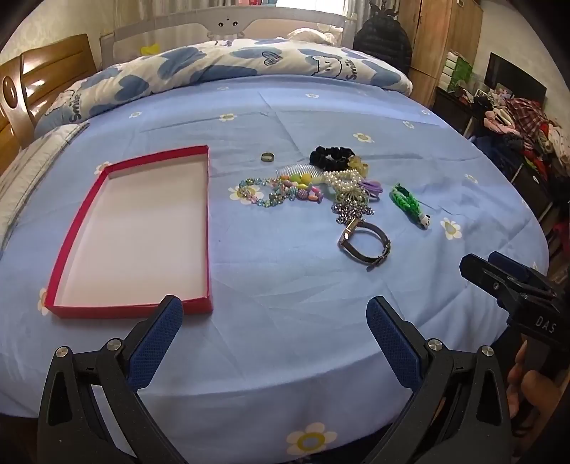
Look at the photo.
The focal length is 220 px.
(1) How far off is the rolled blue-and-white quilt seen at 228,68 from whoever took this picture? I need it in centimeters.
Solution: 69.5 cm
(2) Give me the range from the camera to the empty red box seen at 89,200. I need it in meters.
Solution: 0.261 m
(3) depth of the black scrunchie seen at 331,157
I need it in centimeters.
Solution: 38.4 cm
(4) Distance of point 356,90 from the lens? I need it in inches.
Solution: 31.2 in
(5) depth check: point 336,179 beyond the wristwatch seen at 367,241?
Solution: Yes
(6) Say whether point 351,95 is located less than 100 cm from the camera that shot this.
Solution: Yes
